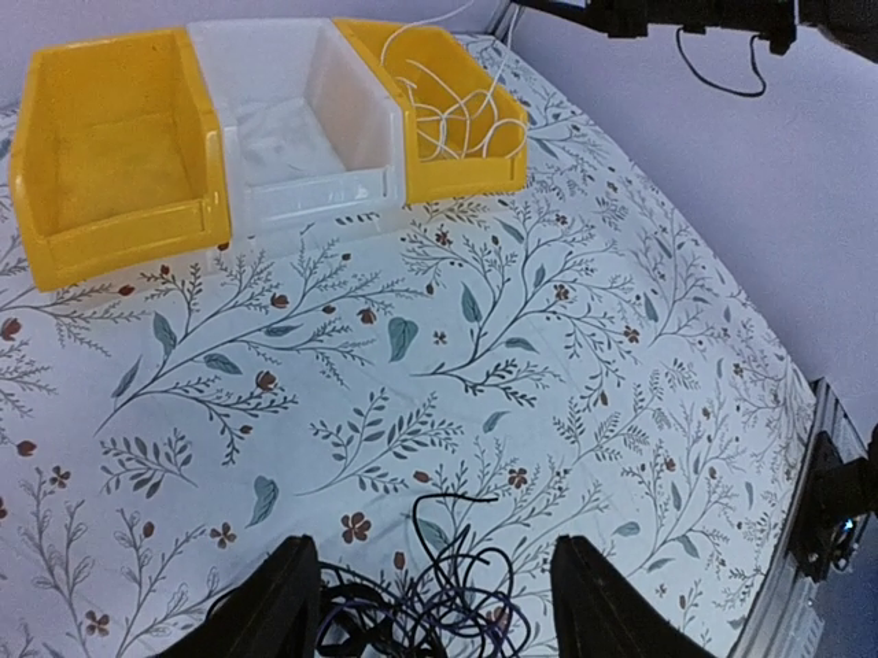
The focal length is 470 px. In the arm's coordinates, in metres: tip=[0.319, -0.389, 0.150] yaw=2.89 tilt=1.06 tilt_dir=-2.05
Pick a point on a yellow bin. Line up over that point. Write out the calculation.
Yellow bin: pixel (117, 177)
Where the gripper would land: (326, 571)
Gap right in the picture ≈ -0.186 m
Gap up in the picture ≈ 0.224 m
Picture right, in the arm's axes = (cos(yaw), sin(yaw)) = (cos(2.89), sin(2.89)) = (-0.969, 0.249)
Picture up, in the arm's axes = (-sin(yaw), cos(yaw)) = (-0.249, -0.969)
Move = gap right × picture right + gap up × picture up = -0.186 × (-0.969, 0.249) + 0.224 × (-0.249, -0.969) = (0.124, -0.263) m
Target = tip + move = (0.319, -0.389) + (0.124, -0.263) = (0.443, -0.652) m
Length of the move = √(0.124² + (-0.263)²) = 0.291 m
Lined up to begin with (within 0.02 m)? 0.291 ≥ 0.02, so no
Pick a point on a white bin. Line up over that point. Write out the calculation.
White bin: pixel (312, 126)
Where the gripper would land: (326, 571)
Gap right in the picture ≈ -0.056 m
Gap up in the picture ≈ 0.326 m
Picture right, in the arm's axes = (cos(yaw), sin(yaw)) = (cos(2.89), sin(2.89)) = (-0.969, 0.249)
Picture up, in the arm's axes = (-sin(yaw), cos(yaw)) = (-0.249, -0.969)
Move = gap right × picture right + gap up × picture up = -0.056 × (-0.969, 0.249) + 0.326 × (-0.249, -0.969) = (-0.027, -0.330) m
Target = tip + move = (0.319, -0.389) + (-0.027, -0.330) = (0.292, -0.719) m
Length of the move = √((-0.027)² + (-0.330)²) = 0.331 m
Lined up to begin with (within 0.02 m)? 0.331 ≥ 0.02, so no
